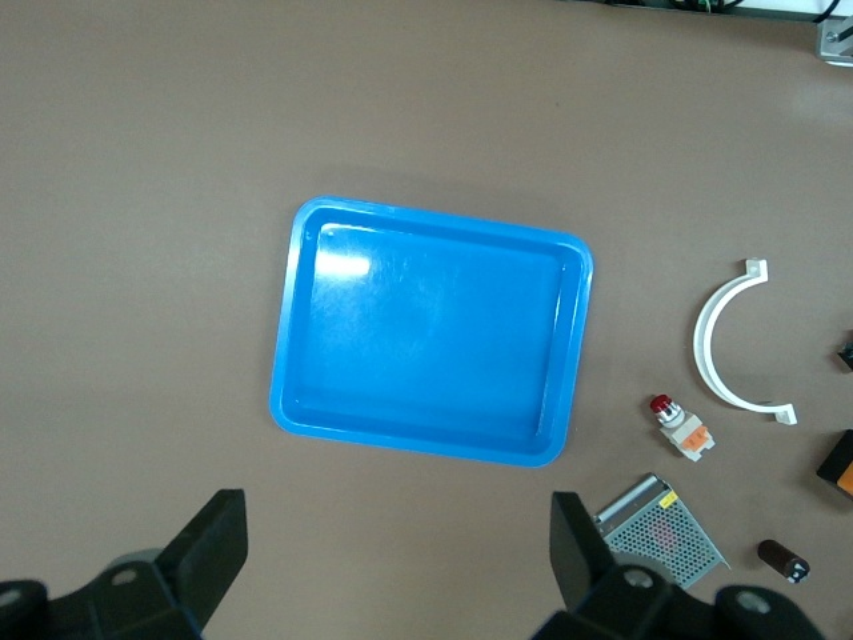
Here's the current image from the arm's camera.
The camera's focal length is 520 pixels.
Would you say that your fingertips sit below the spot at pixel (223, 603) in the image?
no
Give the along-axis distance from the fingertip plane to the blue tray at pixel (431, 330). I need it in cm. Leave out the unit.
43.7
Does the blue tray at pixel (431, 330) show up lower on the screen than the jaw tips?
no
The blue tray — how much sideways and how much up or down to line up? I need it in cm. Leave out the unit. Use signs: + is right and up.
+1.0, +1.9
